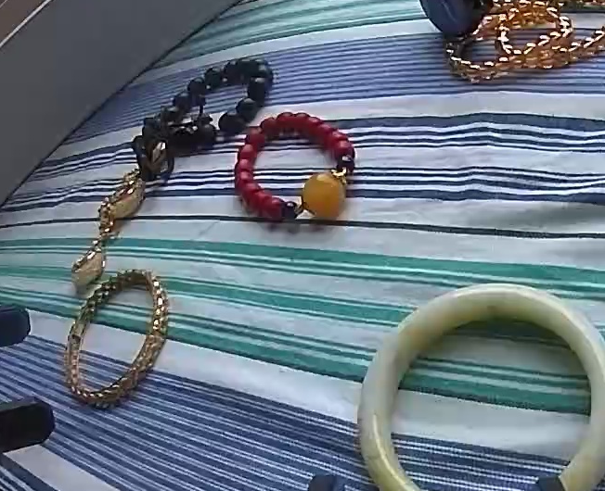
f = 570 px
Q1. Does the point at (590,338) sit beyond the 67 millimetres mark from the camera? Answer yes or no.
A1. Yes

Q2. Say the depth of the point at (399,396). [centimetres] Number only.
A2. 17.1

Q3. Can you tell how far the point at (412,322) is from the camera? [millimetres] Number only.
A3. 176

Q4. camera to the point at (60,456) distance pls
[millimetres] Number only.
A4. 234

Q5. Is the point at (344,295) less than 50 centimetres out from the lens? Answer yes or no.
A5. Yes

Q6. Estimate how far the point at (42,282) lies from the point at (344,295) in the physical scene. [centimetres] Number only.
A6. 21.2

